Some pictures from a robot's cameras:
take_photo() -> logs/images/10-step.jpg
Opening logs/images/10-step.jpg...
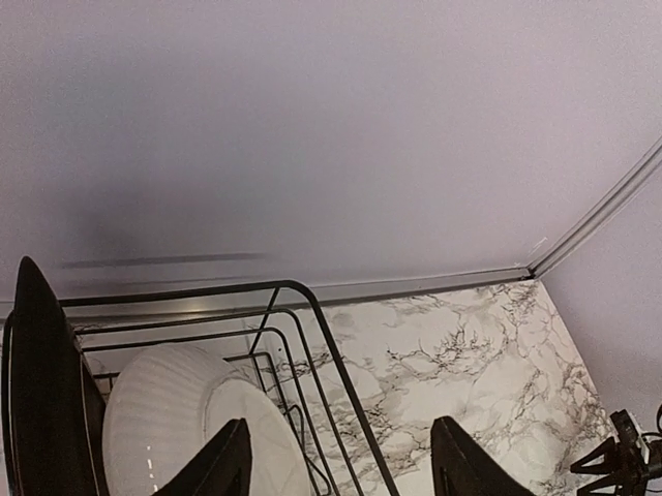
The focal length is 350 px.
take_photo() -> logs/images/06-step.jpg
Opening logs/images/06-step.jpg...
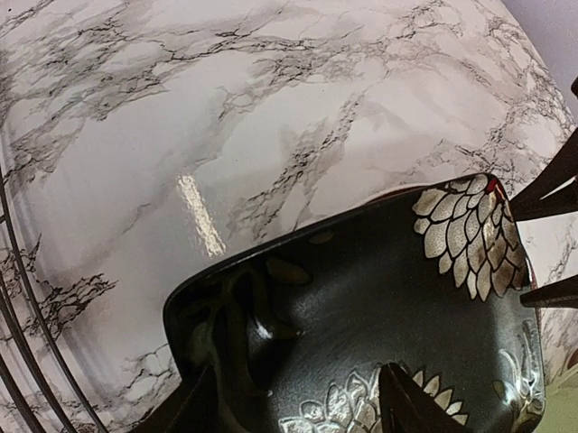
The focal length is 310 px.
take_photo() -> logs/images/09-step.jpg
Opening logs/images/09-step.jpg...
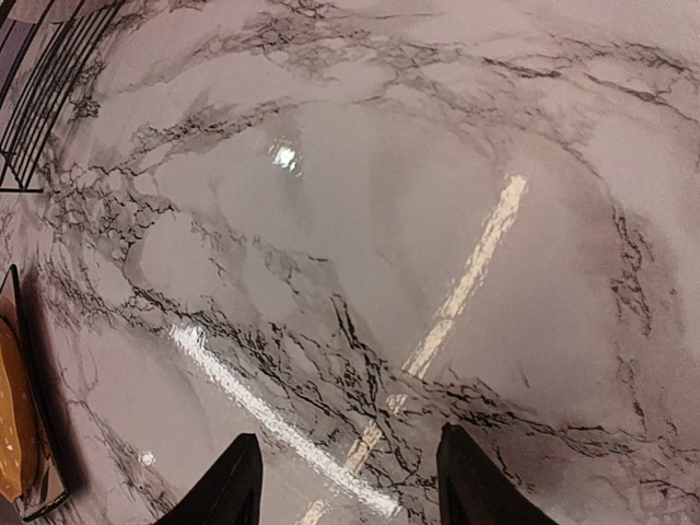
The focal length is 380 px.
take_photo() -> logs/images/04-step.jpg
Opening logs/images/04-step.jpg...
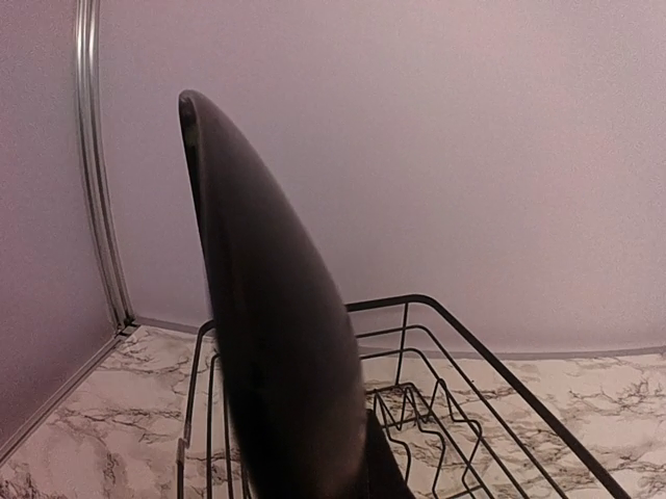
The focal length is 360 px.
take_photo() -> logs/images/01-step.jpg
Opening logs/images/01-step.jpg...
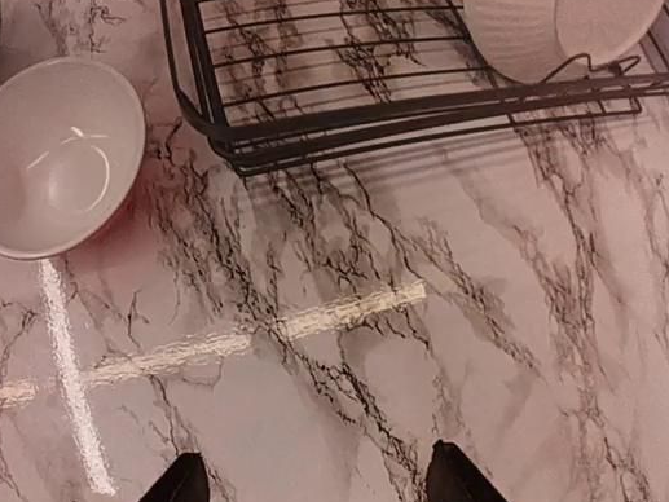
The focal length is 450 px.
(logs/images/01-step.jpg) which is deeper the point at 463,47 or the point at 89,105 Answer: The point at 463,47.
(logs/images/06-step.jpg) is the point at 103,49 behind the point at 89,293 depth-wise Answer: Yes.
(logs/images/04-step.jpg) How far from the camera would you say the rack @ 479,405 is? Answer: About 36.7 cm.
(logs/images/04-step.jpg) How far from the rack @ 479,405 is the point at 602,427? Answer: About 16.3 cm.
